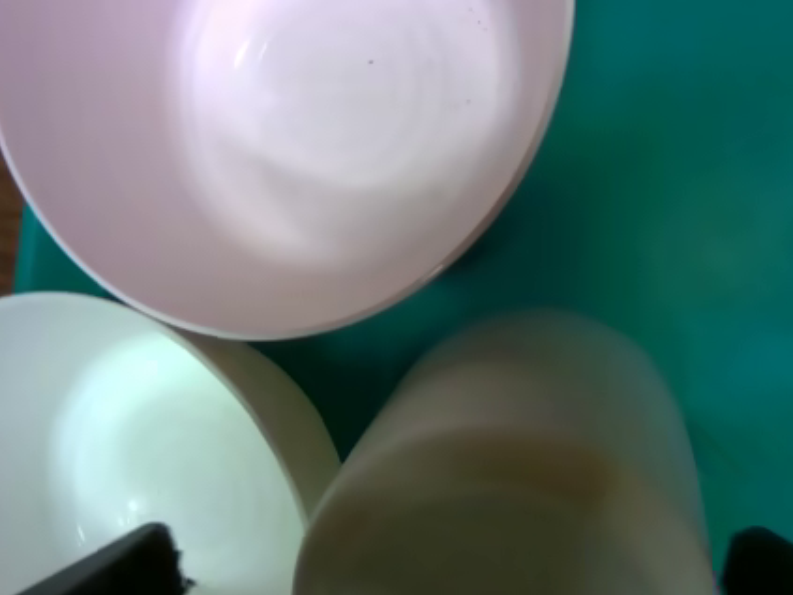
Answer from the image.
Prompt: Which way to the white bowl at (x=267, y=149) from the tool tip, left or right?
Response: Left

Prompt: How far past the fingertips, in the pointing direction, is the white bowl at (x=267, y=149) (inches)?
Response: About 3.6 inches

